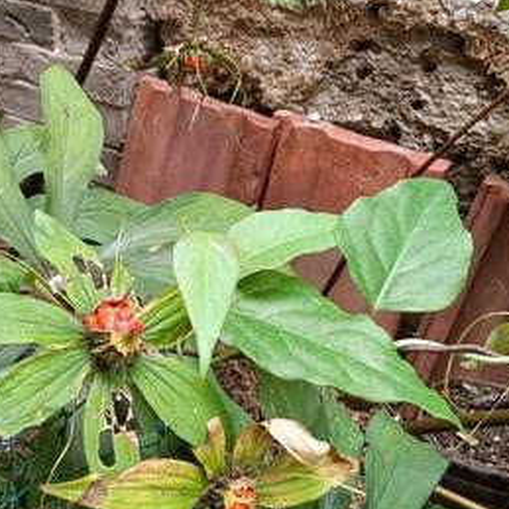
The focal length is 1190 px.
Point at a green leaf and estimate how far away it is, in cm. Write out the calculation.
Location: (321, 342)
Edge pixels: (234, 299), (454, 415)
Span in the image = sqrt((454 - 234)^2 + (415 - 299)^2) = 249 px
Real span ≈ 14.4 cm
Depth = focal length * real span / span in the image = 1190 * 14.4 / 249 = 68.8 cm
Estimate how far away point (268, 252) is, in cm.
70.8
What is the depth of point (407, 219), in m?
0.784
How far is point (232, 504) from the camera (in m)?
0.688
